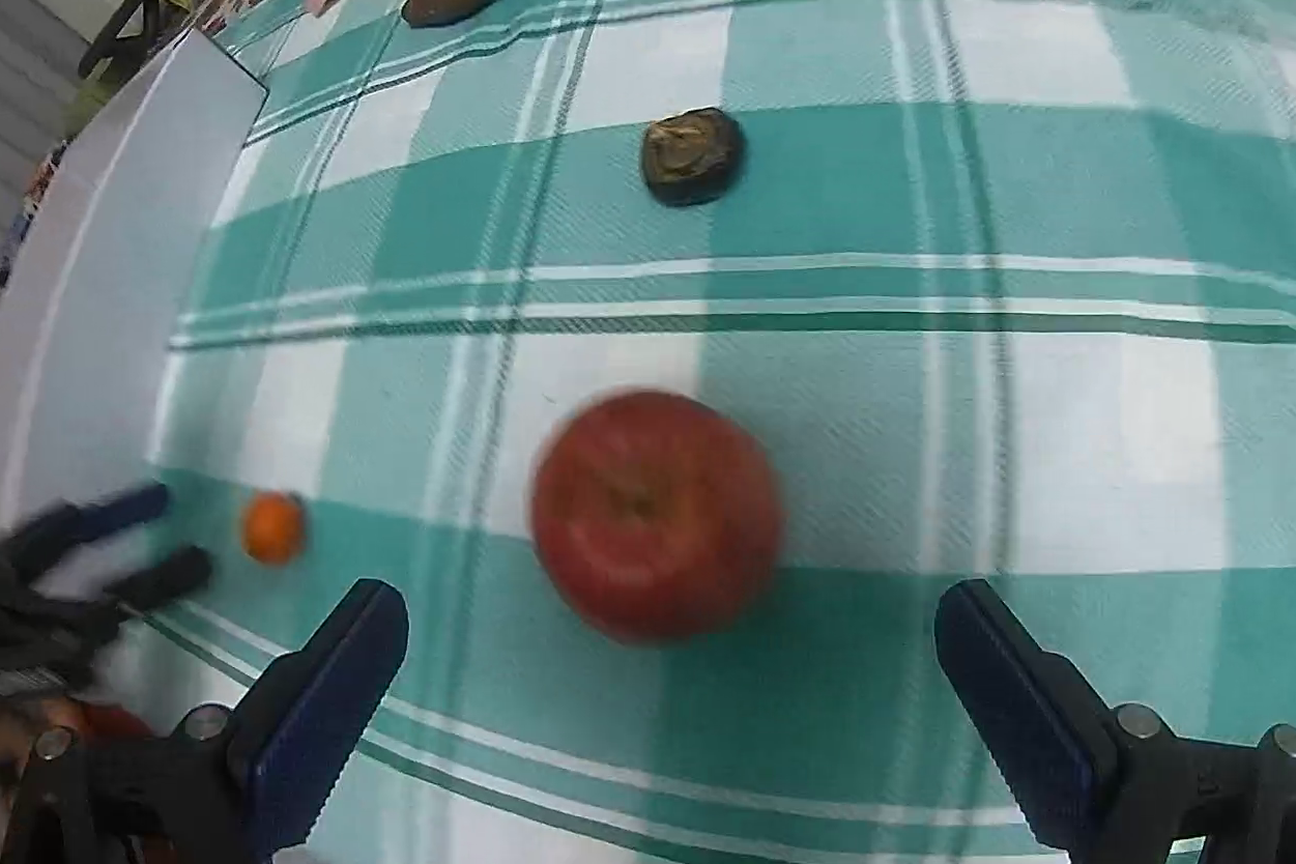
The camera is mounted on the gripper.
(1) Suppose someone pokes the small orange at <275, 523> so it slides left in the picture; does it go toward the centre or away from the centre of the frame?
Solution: away from the centre
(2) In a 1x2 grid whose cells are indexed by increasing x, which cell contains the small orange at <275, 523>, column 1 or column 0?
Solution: column 0
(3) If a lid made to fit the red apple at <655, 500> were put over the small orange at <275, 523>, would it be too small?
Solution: no
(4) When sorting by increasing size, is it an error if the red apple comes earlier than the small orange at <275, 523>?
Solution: yes
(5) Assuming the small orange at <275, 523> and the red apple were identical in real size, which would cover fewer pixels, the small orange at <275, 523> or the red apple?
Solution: the small orange
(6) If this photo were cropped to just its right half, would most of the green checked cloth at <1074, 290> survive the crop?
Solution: yes
